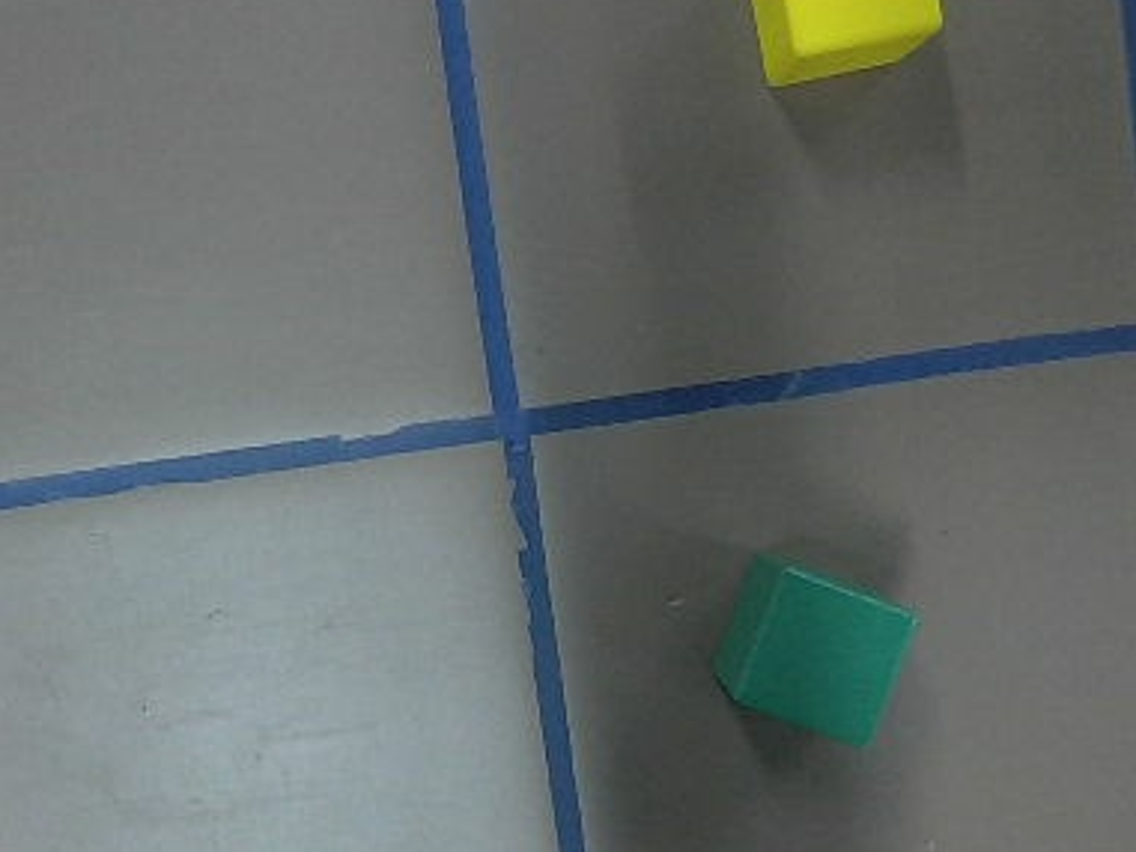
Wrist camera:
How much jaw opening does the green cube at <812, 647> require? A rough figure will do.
6 centimetres
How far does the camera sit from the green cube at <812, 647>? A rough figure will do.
47 centimetres
